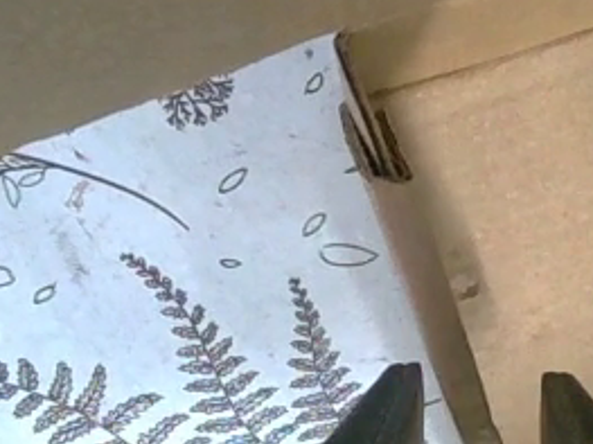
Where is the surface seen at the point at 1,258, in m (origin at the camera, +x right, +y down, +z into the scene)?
(-0.047, 0.006, 0.173)

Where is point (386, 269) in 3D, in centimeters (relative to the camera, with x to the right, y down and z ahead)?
(1.7, 0.9, 17.5)

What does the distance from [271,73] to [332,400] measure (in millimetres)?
61

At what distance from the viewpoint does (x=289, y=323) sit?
0.582ft

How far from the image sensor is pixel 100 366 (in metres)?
0.179

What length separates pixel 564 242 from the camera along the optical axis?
170 millimetres

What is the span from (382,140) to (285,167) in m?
0.019

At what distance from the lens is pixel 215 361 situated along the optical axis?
17.9cm

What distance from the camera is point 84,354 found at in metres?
0.179

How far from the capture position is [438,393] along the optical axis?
181 mm

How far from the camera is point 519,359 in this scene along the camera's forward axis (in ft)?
0.584

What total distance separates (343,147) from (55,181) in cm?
4.7

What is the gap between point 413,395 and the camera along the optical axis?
0.131 m

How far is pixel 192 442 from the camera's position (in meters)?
0.184

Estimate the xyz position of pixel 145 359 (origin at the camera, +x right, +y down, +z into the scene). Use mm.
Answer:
(-26, 24, 179)
